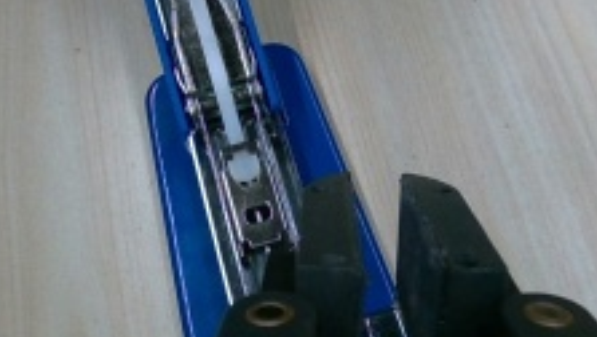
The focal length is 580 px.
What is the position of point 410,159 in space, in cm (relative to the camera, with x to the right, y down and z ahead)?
(3.3, -0.3, 17.2)

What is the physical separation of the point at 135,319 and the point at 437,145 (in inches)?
3.94

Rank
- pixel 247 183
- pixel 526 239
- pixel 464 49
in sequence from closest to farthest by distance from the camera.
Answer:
1. pixel 247 183
2. pixel 526 239
3. pixel 464 49

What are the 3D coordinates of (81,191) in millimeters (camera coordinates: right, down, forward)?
(-64, 7, 176)

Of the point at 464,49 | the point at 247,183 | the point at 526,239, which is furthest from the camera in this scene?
the point at 464,49

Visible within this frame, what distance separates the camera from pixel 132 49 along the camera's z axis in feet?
0.624

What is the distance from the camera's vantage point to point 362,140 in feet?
0.572

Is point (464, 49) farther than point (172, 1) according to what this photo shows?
Yes

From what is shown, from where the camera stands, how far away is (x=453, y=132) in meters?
0.173

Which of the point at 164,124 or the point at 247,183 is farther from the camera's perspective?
the point at 164,124

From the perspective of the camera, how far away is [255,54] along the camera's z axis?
0.490 ft

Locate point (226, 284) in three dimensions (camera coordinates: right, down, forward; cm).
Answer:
(-1.7, 2.7, 13.7)

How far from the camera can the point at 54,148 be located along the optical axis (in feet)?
0.594

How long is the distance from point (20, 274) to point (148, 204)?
41 millimetres

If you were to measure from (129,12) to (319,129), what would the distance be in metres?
0.079

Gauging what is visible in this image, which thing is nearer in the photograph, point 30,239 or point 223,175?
point 223,175

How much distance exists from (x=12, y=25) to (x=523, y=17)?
0.166m

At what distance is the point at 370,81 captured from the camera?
7.11 inches

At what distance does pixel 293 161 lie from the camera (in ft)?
0.472

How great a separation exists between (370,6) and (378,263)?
8.6cm

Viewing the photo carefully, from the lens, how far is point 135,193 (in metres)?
0.174

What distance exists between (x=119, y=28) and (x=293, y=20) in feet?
0.186

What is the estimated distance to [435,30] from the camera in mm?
185
